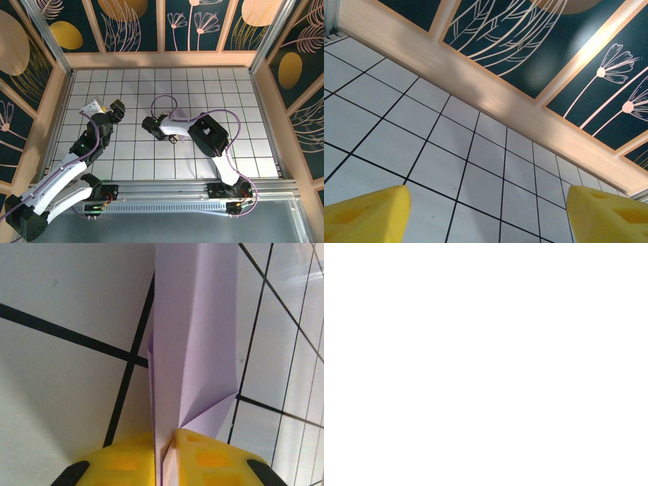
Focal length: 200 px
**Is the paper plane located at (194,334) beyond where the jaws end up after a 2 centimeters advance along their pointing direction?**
yes

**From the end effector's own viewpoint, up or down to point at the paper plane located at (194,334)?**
up

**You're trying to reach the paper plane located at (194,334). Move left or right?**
right

